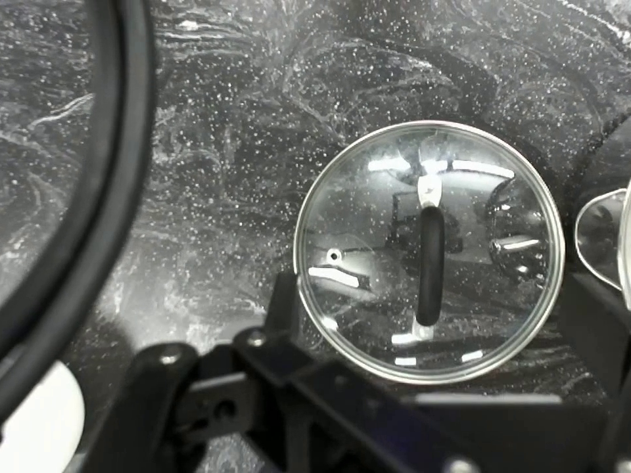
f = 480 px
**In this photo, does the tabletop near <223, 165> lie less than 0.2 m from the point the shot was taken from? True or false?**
false

